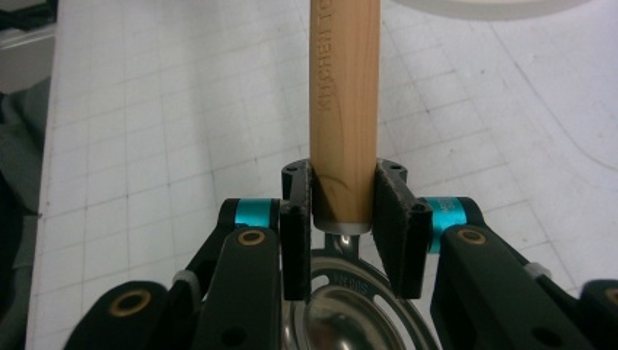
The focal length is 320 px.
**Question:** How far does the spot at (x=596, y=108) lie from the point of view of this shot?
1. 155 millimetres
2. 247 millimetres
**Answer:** 1

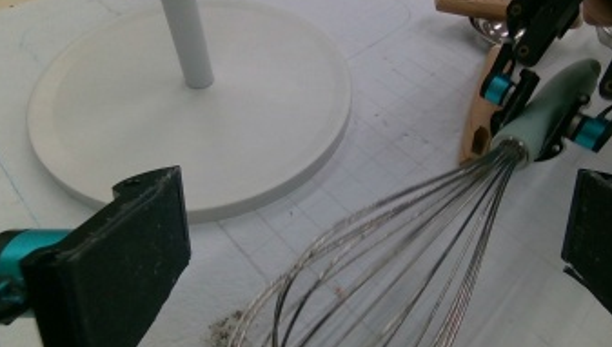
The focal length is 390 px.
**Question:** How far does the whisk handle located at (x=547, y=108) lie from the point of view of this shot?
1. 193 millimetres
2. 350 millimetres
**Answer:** 1

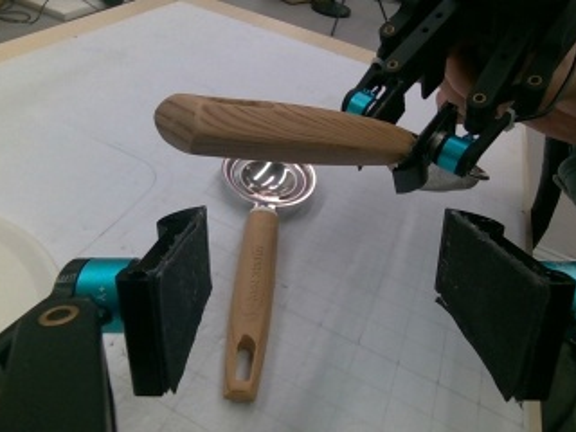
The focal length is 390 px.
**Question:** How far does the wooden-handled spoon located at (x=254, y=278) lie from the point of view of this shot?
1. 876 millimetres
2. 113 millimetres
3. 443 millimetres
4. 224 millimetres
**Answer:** 4

